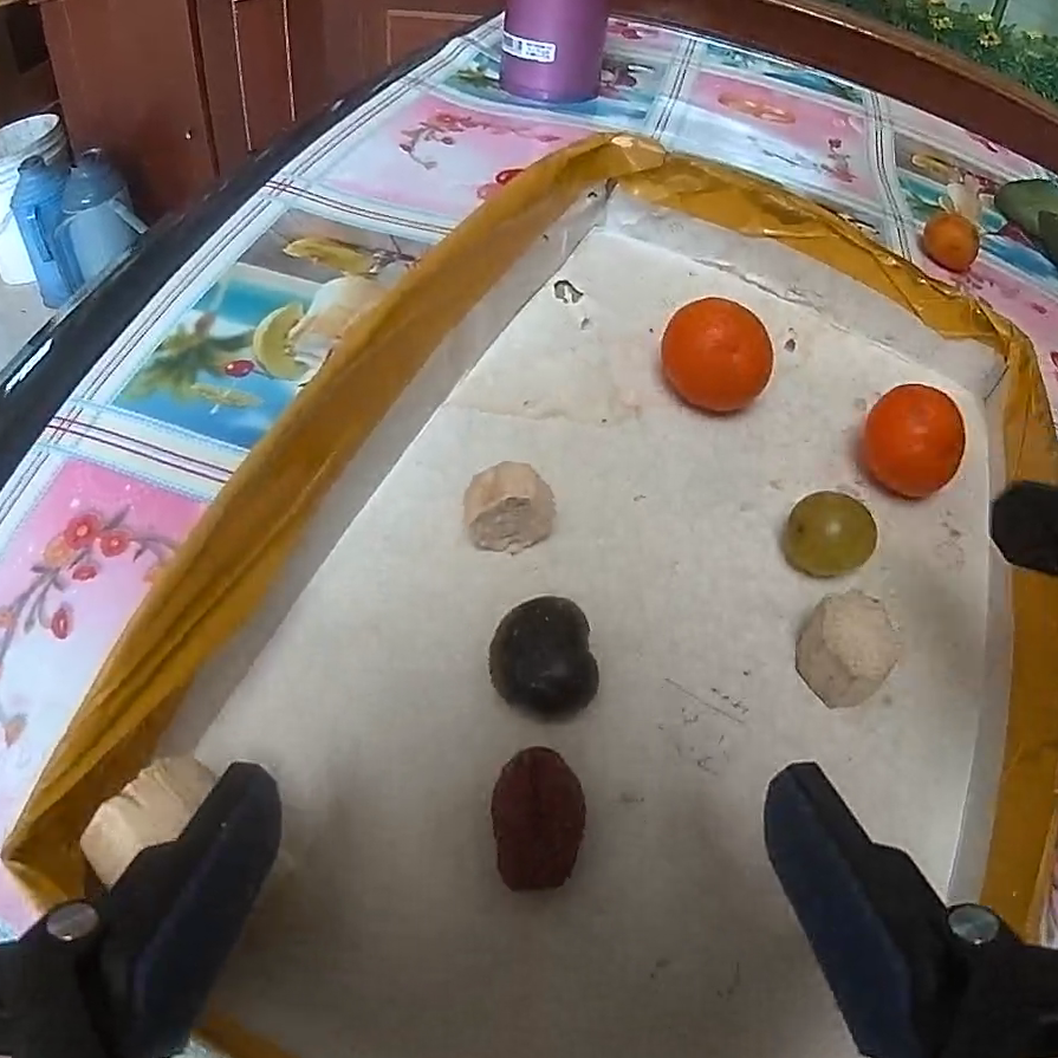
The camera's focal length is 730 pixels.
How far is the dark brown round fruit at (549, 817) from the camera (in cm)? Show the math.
Actual size ≈ 1.9 cm
Edge pixels: (491, 823), (585, 814)
Size in the image = √((585 − 491)² + (823 − 814)²) = 94 px
Depth = focal length × actual size ÷ size in the image = 730 × 1.9 ÷ 94 = 14.8 cm
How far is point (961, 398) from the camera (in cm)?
24.2
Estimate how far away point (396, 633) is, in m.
0.17
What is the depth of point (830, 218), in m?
0.23
